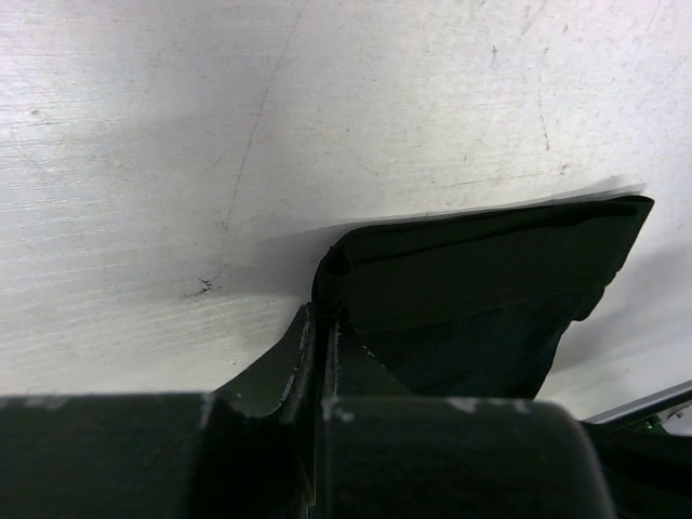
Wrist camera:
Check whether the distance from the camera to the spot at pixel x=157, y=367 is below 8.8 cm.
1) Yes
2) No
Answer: 2
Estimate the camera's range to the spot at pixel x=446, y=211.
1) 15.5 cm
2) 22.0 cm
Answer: 1
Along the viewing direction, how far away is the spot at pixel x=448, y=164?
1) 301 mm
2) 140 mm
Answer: 2
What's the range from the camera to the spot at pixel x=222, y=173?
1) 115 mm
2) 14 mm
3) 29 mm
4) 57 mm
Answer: 1
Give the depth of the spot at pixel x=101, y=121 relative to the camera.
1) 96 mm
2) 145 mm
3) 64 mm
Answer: 1
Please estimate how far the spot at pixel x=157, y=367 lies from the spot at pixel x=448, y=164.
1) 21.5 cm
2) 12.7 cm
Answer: 2
